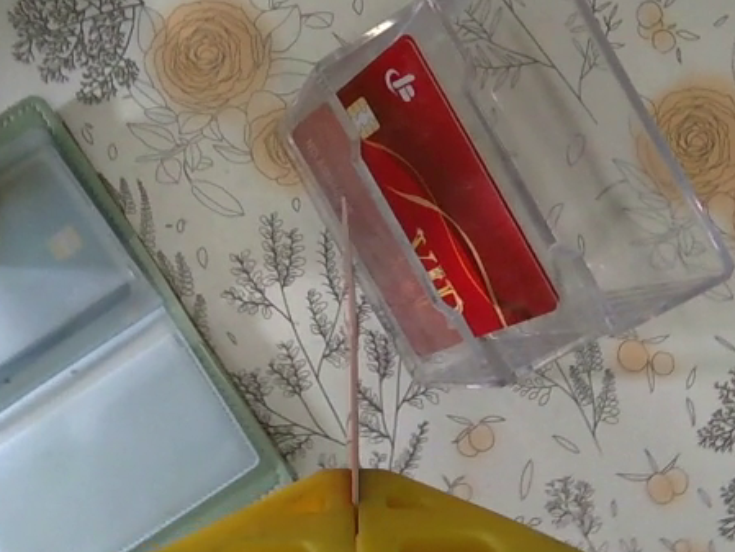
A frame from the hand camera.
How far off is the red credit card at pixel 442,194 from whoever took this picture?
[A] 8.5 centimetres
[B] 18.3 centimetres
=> [B]
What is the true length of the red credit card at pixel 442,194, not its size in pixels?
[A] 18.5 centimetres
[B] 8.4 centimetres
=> [B]
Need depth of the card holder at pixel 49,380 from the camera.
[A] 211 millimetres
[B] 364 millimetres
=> [A]
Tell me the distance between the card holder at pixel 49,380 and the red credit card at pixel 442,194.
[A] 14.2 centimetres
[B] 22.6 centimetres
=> [A]
